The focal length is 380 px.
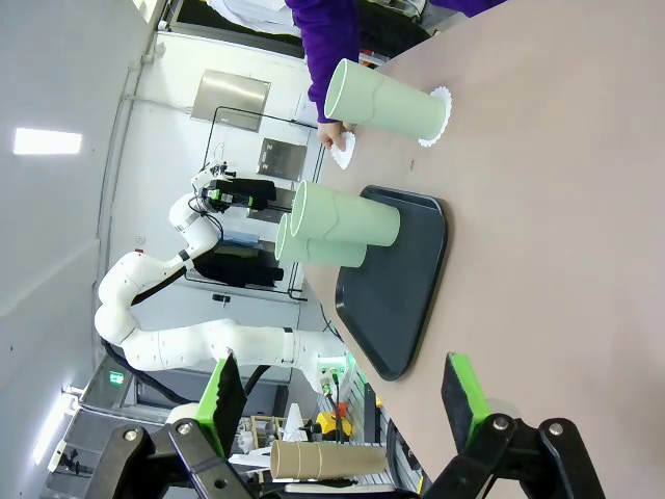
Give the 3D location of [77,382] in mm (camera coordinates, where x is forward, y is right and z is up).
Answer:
(3217, -2780, -1313)

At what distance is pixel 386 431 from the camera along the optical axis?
0.806 metres

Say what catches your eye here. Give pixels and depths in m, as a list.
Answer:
- cardboard tube [321, 458]: 0.709 m
- cups [384, 105]: 0.468 m

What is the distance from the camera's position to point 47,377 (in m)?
2.513

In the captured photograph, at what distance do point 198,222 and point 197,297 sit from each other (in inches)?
133.97

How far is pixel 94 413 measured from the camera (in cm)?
301.5

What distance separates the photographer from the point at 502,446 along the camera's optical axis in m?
0.081

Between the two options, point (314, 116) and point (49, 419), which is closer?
point (49, 419)

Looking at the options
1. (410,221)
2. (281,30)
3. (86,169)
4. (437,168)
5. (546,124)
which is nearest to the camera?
(546,124)

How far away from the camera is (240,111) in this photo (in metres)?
3.930

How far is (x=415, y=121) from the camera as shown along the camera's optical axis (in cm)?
49.2

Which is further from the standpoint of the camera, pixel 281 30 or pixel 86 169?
pixel 86 169

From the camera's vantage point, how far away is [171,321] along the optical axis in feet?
13.663

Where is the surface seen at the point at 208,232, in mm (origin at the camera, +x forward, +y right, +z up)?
(1100, -391, 82)

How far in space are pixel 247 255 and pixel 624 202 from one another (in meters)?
4.116

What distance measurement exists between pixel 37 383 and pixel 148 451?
3.473m

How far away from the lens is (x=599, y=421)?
21.2 centimetres

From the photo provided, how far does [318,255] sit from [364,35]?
2052 millimetres
